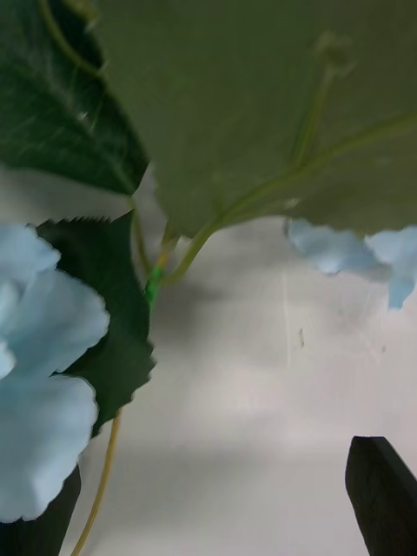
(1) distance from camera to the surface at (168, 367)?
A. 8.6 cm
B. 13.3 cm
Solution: B
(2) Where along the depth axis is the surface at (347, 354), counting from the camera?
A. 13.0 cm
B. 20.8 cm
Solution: A
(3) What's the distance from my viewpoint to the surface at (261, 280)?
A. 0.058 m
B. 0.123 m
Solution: B
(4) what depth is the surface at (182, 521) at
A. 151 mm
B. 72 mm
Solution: A
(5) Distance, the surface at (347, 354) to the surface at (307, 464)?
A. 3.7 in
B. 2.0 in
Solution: B
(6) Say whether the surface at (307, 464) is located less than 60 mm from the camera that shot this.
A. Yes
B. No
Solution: B
